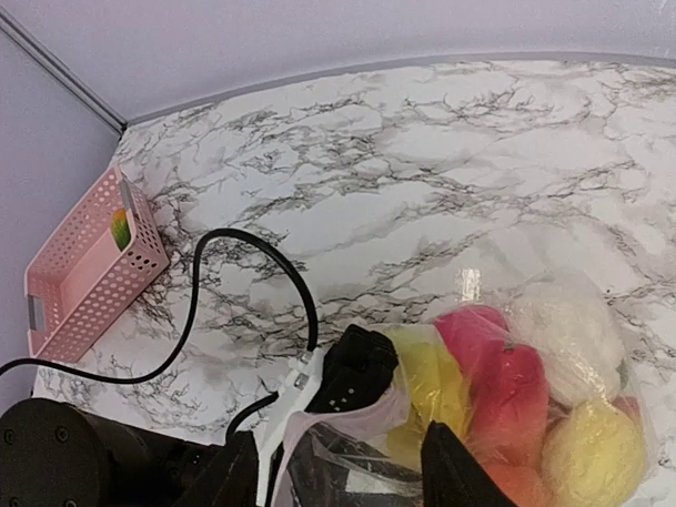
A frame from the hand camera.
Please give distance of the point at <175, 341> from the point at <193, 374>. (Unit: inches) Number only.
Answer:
2
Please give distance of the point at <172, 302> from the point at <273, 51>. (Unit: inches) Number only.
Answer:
17
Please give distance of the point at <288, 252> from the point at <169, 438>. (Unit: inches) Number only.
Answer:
12
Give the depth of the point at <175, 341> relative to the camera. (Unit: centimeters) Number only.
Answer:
46
